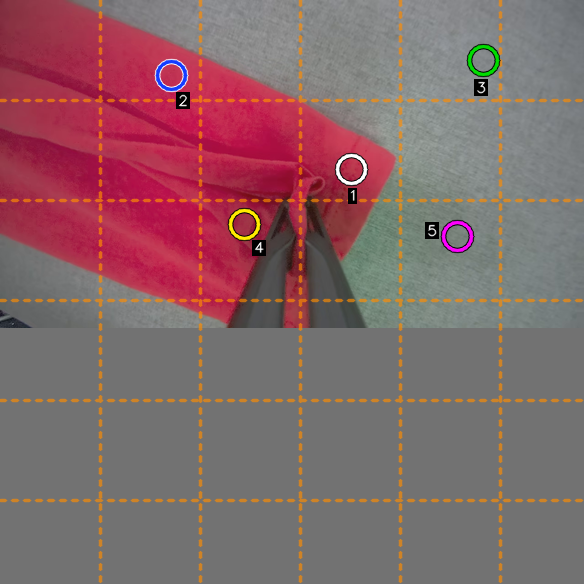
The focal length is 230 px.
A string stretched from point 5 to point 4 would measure 11 cm.
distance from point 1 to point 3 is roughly 9 cm
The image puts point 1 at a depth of 11 cm.
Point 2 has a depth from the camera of 11 cm.
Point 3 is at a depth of 11 cm.
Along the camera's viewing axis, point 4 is 11 cm out.
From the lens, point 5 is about 11 cm away.
